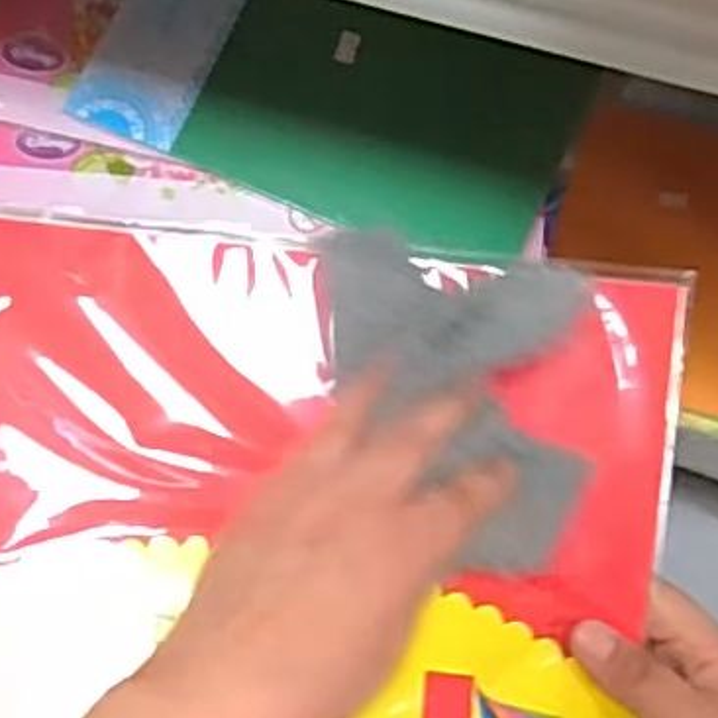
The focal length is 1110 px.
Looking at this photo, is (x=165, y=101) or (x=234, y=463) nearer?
(x=234, y=463)

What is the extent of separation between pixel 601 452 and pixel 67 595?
8.71 inches

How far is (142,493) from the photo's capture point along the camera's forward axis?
0.449 metres

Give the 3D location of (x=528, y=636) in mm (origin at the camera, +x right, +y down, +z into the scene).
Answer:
(67, 111, 447)

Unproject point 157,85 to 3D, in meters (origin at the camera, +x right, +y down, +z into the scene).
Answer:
(-0.125, -0.169, 0.680)

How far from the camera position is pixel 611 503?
0.449m

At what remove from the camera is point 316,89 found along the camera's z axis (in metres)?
0.730

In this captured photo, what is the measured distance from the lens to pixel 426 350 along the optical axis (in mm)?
428

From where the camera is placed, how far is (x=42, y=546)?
1.434ft

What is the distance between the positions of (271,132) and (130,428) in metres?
0.328

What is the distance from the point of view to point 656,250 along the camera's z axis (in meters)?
0.838

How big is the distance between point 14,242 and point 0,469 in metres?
0.096

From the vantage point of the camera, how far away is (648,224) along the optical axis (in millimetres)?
836

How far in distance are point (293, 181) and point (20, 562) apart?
1.200 feet

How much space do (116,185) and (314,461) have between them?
0.329 m

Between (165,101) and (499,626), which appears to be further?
(165,101)

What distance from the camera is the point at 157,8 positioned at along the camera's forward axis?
0.691 m

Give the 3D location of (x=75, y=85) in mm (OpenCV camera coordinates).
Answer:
(-176, -169, 677)

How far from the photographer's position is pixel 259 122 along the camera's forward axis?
2.376 feet

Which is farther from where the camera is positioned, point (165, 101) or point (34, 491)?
point (165, 101)

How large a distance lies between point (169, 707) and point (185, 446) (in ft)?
0.435
